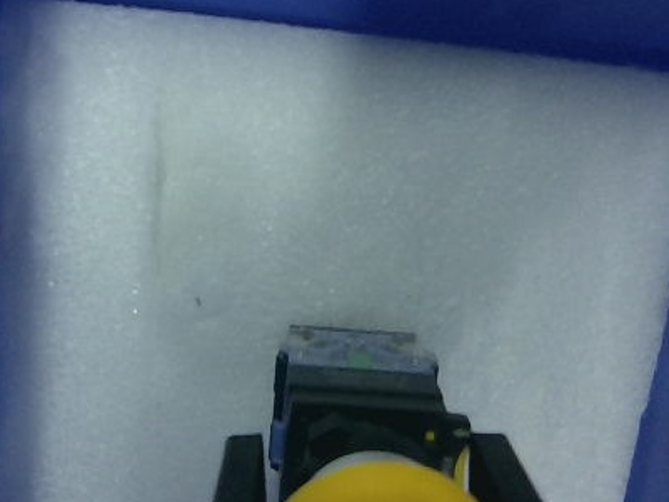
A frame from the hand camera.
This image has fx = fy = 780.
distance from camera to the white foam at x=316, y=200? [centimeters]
Around 21.2 centimeters.
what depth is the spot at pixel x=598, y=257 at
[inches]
About 8.7 inches.
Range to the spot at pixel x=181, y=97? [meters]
It's about 0.201 meters away.
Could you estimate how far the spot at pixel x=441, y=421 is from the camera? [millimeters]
Roughly 157 millimeters from the viewpoint.
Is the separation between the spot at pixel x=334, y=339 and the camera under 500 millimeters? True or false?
True
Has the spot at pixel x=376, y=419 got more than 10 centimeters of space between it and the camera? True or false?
True
